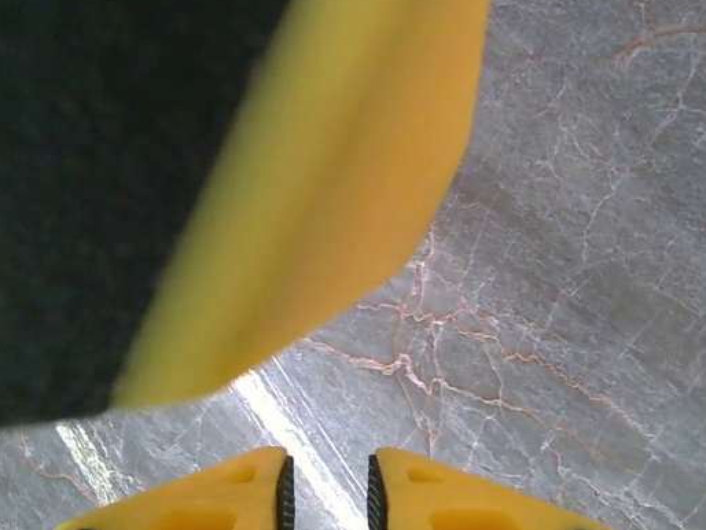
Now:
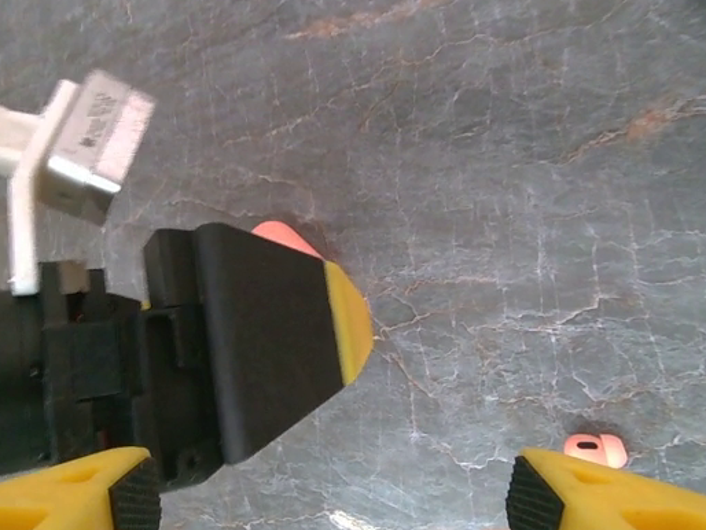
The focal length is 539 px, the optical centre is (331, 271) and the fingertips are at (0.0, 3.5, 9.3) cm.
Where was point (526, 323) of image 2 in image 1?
[649, 520]
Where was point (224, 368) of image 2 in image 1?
out of view
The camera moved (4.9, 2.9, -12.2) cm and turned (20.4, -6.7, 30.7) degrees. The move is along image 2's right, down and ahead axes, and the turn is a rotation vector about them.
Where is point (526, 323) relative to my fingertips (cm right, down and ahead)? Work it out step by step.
Same point in image 1: (649, 520)
Lens distortion: small
Without the rotation = (649, 520) rotated by (-20.4, 6.7, -30.7) degrees = (992, 531)
Parallax in x = 992 - 526 = 466 px
Pixels from centre = 992 - 331 = 661 px
Depth = (focal length × move right - pixels from centre × move ahead) / parallax = (539 × 4.9 - 661 × (-12.2)) / 466 = (2641.1 - (-8064.2)) / 466 = 10705.3 / 466 = 23.0 cm
Right of the camera = (x - centre x) × depth / focal length = (526 - 331) × 23.0 / 539 = 8.3 cm
Down from the camera = (y - centre y) × depth / focal length = (323 - 271) × 23.0 / 539 = 2.2 cm
Offset = (right, down, depth) - fingertips = (8.3, 2.2, 23.0) - (0.0, 3.5, 9.3) = (8.3, -1.3, 13.7) cm
Would the fingertips close on that exact spot? no
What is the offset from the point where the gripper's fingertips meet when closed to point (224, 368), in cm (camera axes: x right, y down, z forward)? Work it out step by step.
Same point in image 1: out of view, so can't triangulate
Depth ≈ 12.7 cm
Right of the camera = (x - centre x) × depth / focal length = (224 - 331) × 12.7 / 539 = -2.5 cm
Down from the camera = (y - centre y) × depth / focal length = (368 - 271) × 12.7 / 539 = 2.3 cm
Offset = (right, down, depth) - fingertips = (-2.5, 2.3, 12.7) - (0.0, 3.5, 9.3) = (-2.5, -1.2, 3.4) cm
Would the fingertips close on that exact spot? no
